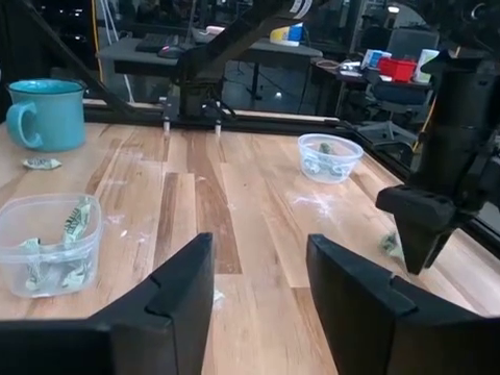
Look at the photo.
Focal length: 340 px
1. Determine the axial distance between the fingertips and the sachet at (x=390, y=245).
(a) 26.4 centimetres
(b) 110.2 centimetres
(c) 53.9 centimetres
a
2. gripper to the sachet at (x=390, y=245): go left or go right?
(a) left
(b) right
b
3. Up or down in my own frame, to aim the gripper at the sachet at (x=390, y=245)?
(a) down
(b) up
a
